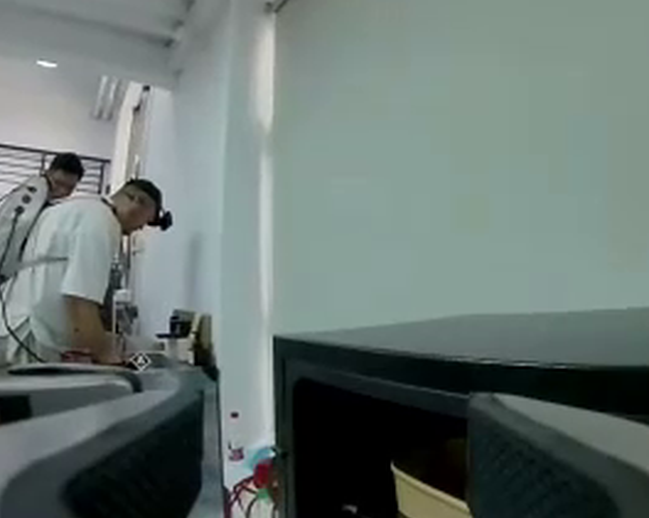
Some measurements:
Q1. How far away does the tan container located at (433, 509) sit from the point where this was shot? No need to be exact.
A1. 0.3 m

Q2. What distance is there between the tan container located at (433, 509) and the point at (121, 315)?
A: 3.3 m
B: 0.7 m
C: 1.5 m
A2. A

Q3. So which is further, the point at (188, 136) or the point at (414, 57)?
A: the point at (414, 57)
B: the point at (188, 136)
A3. B

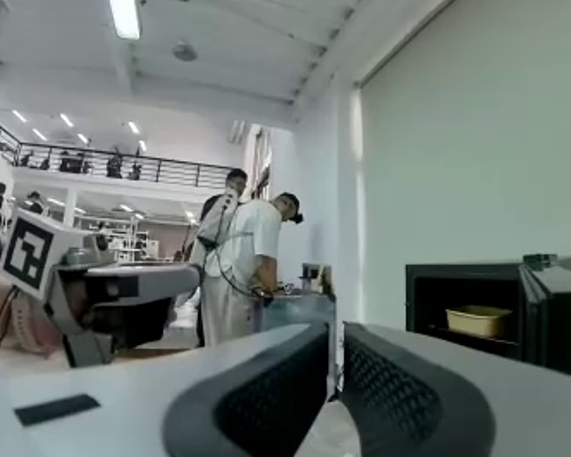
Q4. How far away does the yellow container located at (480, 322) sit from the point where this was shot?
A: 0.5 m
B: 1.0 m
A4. A

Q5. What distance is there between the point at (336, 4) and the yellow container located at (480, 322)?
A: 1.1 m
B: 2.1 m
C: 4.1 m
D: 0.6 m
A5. B

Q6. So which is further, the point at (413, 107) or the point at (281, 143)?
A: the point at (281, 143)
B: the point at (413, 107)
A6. A

